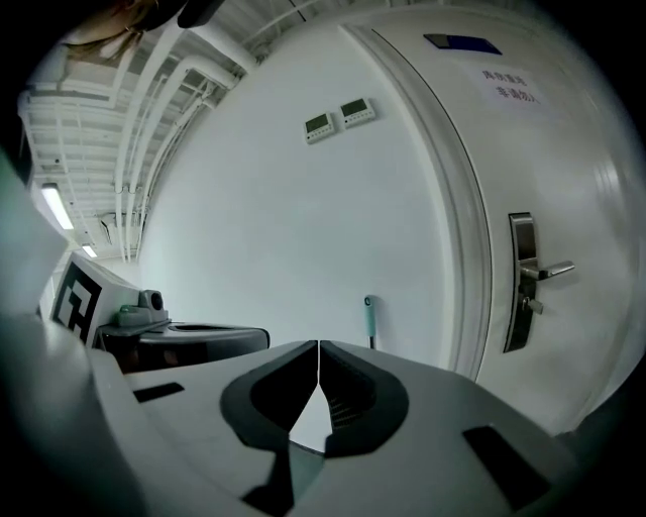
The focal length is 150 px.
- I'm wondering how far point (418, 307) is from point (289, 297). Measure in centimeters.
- ~36 cm
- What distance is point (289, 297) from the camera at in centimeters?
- ~47 cm
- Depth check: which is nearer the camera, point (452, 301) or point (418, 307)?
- point (452, 301)
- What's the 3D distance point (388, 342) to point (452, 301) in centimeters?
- ~19 cm
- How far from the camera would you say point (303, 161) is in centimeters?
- ~40 cm
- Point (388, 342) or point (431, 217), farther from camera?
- point (388, 342)
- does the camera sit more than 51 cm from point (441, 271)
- no
